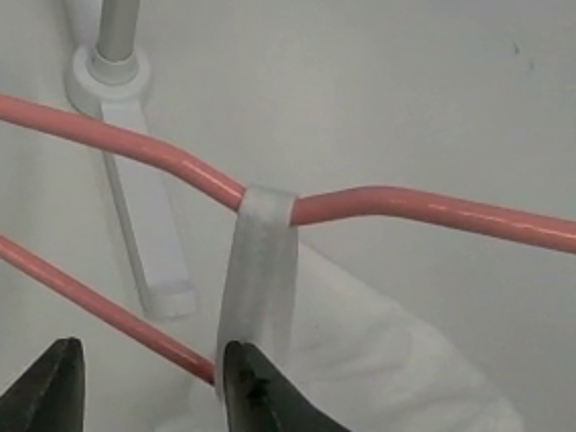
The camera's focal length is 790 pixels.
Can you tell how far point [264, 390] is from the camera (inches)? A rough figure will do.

The depth is 5 in.

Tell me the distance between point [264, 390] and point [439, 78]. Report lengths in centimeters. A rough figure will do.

It comes to 56 cm.

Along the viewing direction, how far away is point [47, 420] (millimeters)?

That's 101 mm.

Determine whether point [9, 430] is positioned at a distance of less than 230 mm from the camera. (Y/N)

Y

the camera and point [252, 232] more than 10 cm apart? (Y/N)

Y

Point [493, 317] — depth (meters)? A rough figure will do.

Depth: 0.56 m.

